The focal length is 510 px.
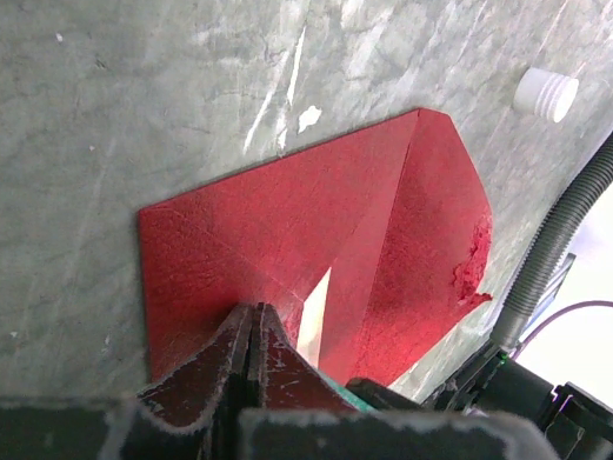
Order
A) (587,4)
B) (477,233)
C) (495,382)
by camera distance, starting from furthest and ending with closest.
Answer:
(495,382) > (587,4) > (477,233)

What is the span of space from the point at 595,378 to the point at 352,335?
67.7 cm

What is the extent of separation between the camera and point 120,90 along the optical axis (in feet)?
0.294

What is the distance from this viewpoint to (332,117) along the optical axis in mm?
142

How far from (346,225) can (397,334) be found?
0.094m

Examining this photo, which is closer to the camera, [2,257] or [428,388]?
[2,257]

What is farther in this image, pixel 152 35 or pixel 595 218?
pixel 595 218

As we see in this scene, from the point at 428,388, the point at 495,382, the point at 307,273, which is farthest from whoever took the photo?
the point at 495,382

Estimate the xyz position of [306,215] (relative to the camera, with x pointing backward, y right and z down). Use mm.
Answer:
(-152, 0, -4)

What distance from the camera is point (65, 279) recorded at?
3.85 inches

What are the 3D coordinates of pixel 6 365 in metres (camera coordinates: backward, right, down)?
(-0.096, -0.060, 0.027)

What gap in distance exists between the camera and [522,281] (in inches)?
17.25

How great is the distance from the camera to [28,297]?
93 millimetres

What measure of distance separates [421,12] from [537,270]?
1.098 feet

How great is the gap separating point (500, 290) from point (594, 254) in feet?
1.178

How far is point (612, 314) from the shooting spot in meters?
0.716

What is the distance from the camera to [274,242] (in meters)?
0.145

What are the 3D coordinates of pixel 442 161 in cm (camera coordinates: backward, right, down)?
(-20.0, 5.2, -2.6)

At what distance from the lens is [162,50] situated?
0.303ft

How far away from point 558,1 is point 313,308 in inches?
6.86

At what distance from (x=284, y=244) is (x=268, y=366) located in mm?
60

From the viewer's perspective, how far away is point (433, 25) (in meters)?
0.161

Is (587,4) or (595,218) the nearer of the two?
(587,4)
